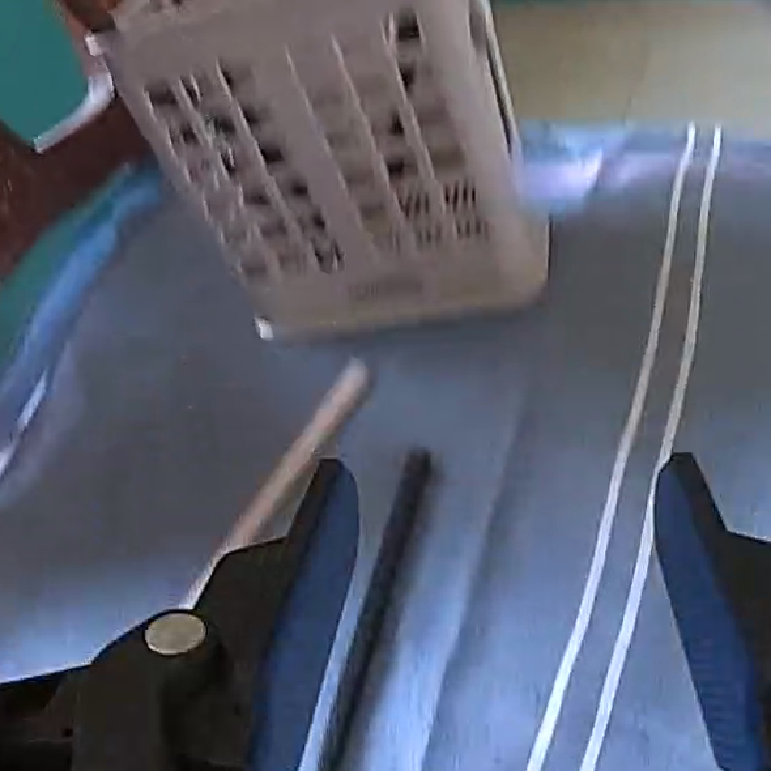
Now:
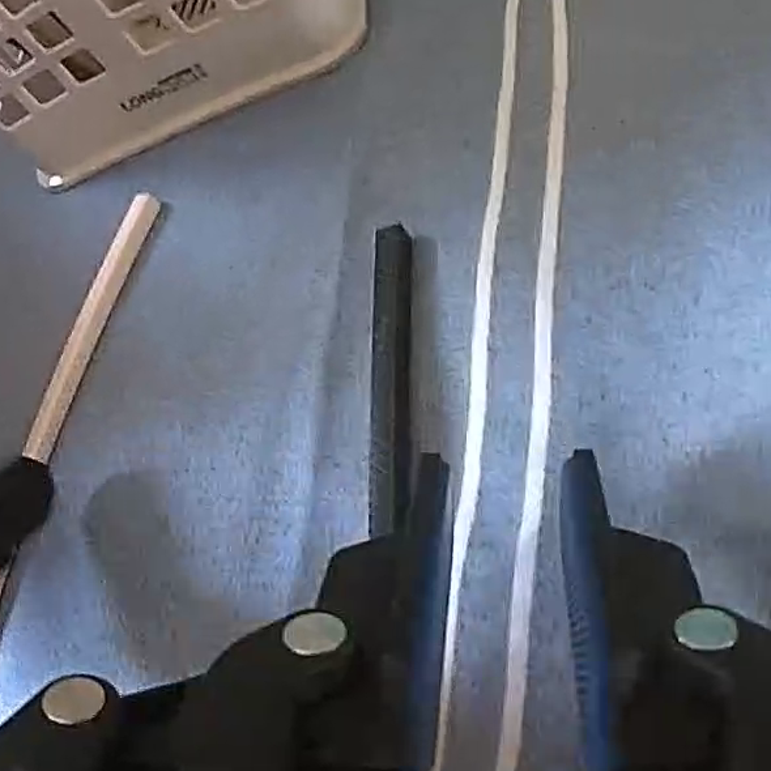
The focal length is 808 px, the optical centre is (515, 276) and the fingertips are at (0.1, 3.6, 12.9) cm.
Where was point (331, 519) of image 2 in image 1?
[481, 638]
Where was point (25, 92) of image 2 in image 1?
[276, 262]
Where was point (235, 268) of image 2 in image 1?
[421, 448]
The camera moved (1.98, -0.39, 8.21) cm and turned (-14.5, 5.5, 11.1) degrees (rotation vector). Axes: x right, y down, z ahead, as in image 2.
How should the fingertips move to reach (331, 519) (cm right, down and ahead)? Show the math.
Same point in image 1: (481, 638)
Lens distortion: too large to triangulate
Depth ≈ 15.2 cm
Right of the camera ≈ -3.6 cm
Down from the camera ≈ 4.8 cm
Offset = (right, down, depth) - fingertips = (-3.6, 4.8, 15.2) - (0.1, 3.6, 12.9) = (-3.7, 1.2, 2.3) cm
If I closed now, would that point be between the fingertips? no
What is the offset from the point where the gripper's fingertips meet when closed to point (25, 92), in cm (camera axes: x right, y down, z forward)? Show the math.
Same point in image 1: (276, 262)
Lens distortion: too large to triangulate
Depth ≈ 21.8 cm
Right of the camera ≈ -15.6 cm
Down from the camera ≈ -5.9 cm
Offset = (right, down, depth) - fingertips = (-15.6, -5.9, 21.8) - (0.1, 3.6, 12.9) = (-15.7, -9.5, 8.9) cm
If I closed now, would that point be between the fingertips? no
